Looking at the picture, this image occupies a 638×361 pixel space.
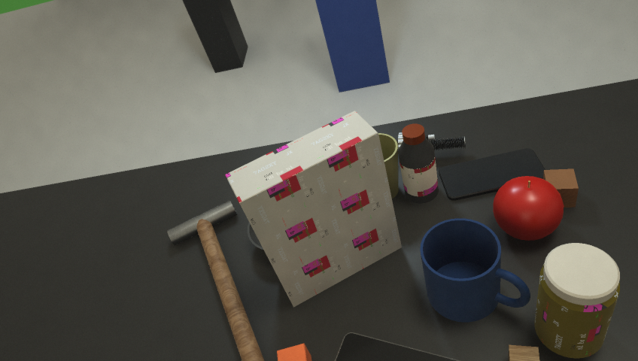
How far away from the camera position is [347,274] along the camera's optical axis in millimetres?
650

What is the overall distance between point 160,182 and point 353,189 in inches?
19.12

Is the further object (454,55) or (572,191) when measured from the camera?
(454,55)

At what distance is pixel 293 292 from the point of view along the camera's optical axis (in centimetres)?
62.3

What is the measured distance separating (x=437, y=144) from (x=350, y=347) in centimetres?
34.8

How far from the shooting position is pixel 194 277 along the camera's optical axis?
0.720 meters

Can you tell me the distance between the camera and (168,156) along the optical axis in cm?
250.1

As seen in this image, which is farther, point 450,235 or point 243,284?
point 243,284

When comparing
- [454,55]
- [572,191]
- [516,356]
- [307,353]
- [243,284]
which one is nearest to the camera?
[516,356]

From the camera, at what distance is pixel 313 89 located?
262.0 cm

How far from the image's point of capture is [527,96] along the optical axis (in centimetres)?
214.6

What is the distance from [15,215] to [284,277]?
0.657m

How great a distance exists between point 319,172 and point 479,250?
228 mm

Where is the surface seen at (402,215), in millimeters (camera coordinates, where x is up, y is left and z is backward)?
(-51, -122, -709)

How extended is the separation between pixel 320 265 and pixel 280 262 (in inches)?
2.38

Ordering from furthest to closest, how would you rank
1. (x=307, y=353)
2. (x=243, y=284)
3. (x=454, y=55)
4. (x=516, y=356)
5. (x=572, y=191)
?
(x=454, y=55)
(x=243, y=284)
(x=572, y=191)
(x=307, y=353)
(x=516, y=356)

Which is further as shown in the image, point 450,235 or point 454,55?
point 454,55

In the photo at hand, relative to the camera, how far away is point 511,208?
1.938 feet

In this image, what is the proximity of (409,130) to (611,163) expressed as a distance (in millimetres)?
295

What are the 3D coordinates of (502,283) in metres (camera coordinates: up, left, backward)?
(-0.127, -0.225, -0.592)

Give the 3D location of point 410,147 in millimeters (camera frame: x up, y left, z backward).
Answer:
(46, -124, -657)

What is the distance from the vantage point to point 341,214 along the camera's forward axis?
1.897 ft

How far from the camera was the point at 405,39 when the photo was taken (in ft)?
9.044
